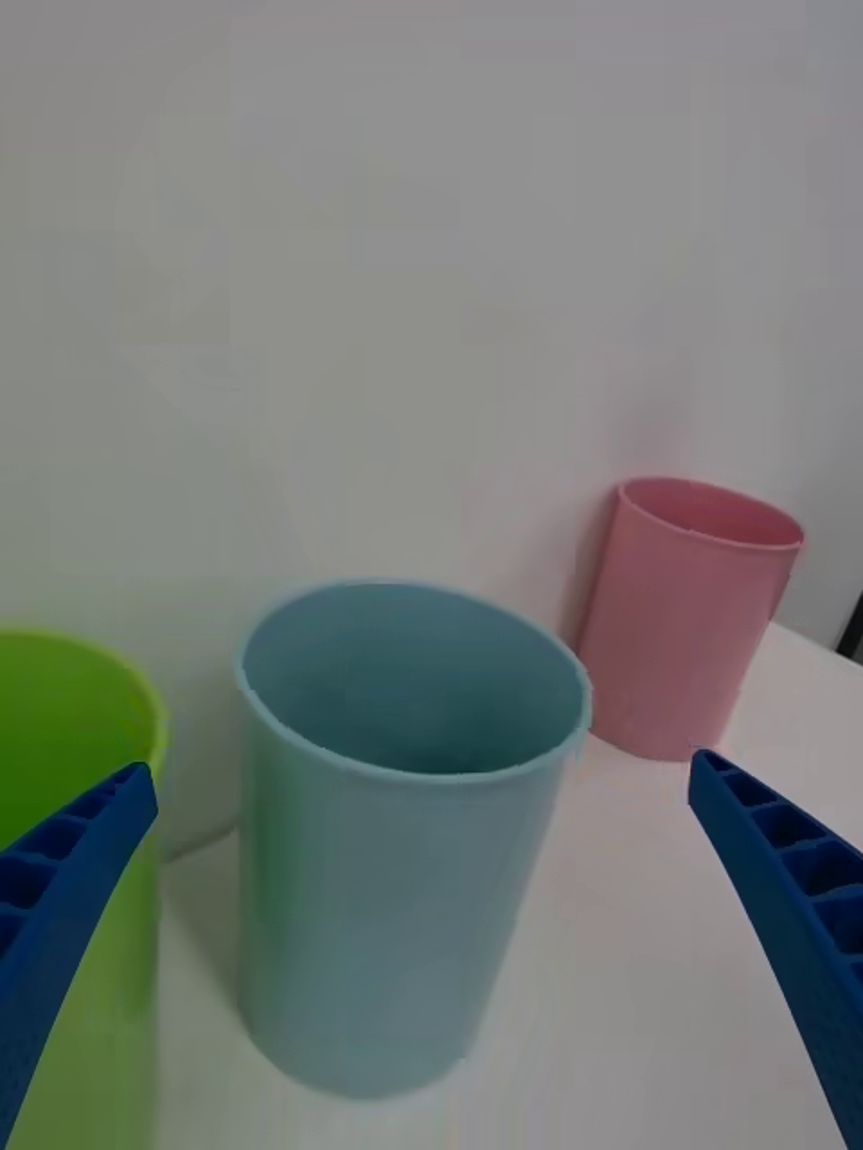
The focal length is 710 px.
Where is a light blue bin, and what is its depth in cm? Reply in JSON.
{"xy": [396, 861], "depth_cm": 28.0}
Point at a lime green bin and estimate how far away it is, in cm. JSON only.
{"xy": [74, 755], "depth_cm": 32.6}
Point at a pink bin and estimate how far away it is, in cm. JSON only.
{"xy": [694, 611], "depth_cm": 58.4}
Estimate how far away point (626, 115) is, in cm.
47.5
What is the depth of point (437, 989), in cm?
32.9
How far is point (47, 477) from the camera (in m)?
0.332
